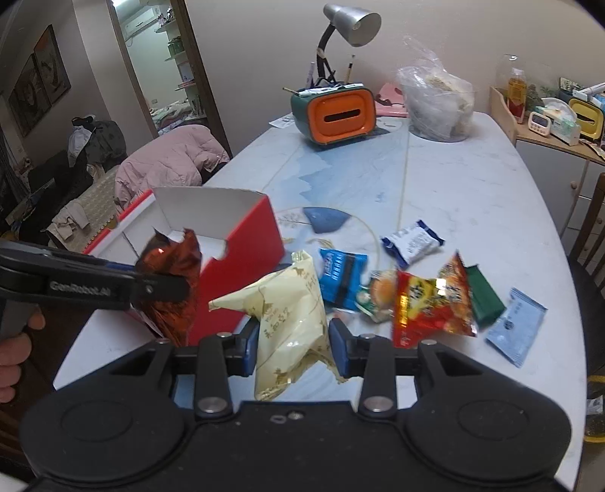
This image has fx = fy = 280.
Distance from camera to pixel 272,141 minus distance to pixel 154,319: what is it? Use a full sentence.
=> Relative to the camera, pixel 272,141 is deeper than pixel 154,319 by 60.3 centimetres.
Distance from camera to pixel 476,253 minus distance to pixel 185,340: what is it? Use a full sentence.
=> Relative to the camera, pixel 476,253 is deeper than pixel 185,340 by 14.8 centimetres.
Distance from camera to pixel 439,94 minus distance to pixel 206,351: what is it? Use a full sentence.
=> Relative to the camera, pixel 439,94 is deeper than pixel 206,351 by 46.9 centimetres.
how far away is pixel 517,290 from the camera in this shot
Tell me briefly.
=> By my estimate, pixel 517,290 is 27.8 centimetres from the camera.
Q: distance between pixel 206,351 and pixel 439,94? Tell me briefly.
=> Straight-line distance, pixel 206,351 to pixel 439,94: 75.0 centimetres.
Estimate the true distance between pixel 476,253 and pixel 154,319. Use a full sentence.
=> The direct distance between pixel 476,253 and pixel 154,319 works out to 41.9 centimetres.
